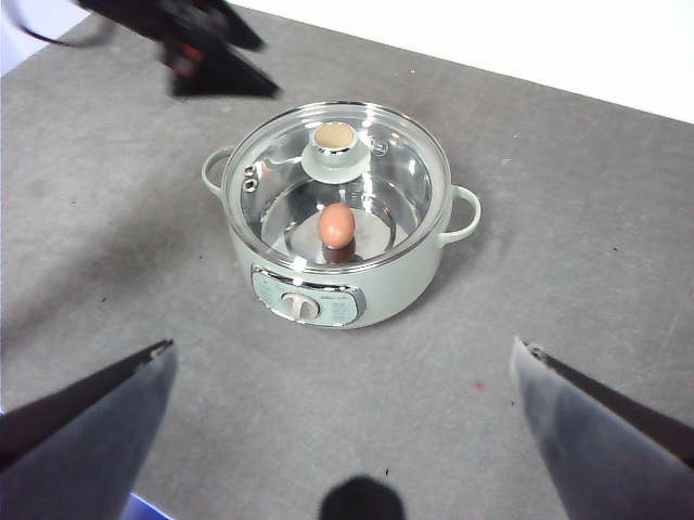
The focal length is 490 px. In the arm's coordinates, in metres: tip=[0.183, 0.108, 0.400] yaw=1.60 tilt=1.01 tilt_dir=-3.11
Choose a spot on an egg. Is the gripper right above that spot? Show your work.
Egg: at (337, 224)
Going straight down, the gripper lands: below the picture
Offset right in the picture ≈ -0.020 m
Offset up in the picture ≈ 0.295 m
Picture right, in the arm's axes = (cos(yaw), sin(yaw)) = (cos(1.60), sin(1.60)) = (-0.029, 1.000)
Picture up, in the arm's axes = (-sin(yaw), cos(yaw)) = (-1.000, -0.029)
Move = offset right × picture right + offset up × picture up = -0.020 × (-0.029, 1.000) + 0.295 × (-1.000, -0.029) = (-0.294, -0.029) m
Goal = tip + move = (0.183, 0.108) + (-0.294, -0.029) = (-0.111, 0.079) m
Distance to move = √((-0.294)² + (-0.029)²) = 0.295 m
Lined up (within 0.02 m)? 0.295 ≥ 0.02, so no
